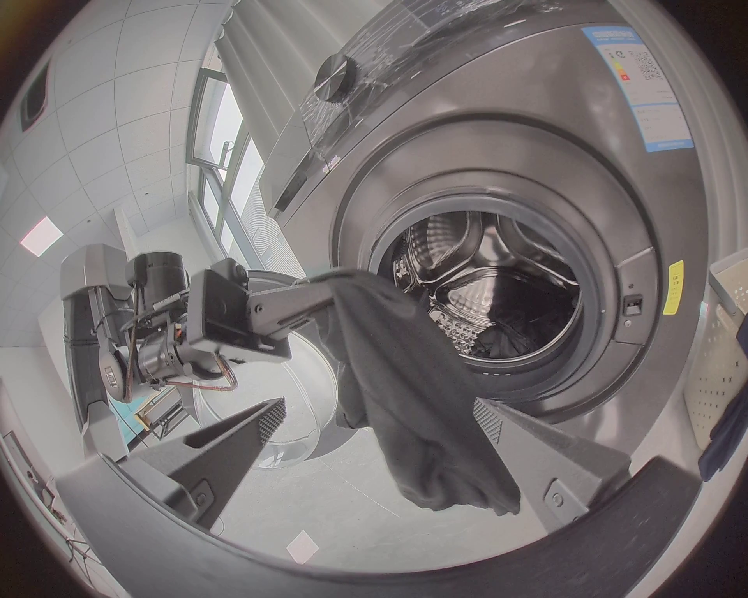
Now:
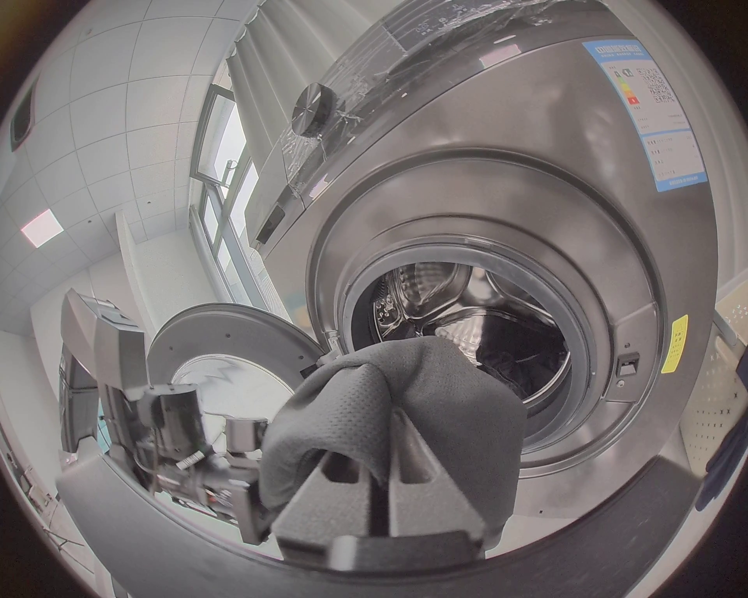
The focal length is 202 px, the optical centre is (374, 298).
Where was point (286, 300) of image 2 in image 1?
[307, 265]
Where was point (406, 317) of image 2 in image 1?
[419, 281]
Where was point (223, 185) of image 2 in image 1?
[221, 167]
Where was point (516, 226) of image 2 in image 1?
[527, 177]
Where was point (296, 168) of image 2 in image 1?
[320, 132]
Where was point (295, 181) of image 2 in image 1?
[320, 144]
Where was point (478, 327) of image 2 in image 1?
[489, 288]
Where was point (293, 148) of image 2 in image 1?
[316, 114]
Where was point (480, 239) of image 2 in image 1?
[498, 189]
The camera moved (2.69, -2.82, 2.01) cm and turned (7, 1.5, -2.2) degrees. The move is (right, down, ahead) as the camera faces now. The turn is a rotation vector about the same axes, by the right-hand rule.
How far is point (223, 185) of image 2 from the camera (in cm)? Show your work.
Match in image 1: (221, 167)
Lens distortion: too large to triangulate
Depth by eye ≈ 185.7 cm
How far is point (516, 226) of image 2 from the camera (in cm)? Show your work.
Match in image 1: (527, 177)
Lens distortion: too large to triangulate
Depth by eye ≈ 12.4 cm
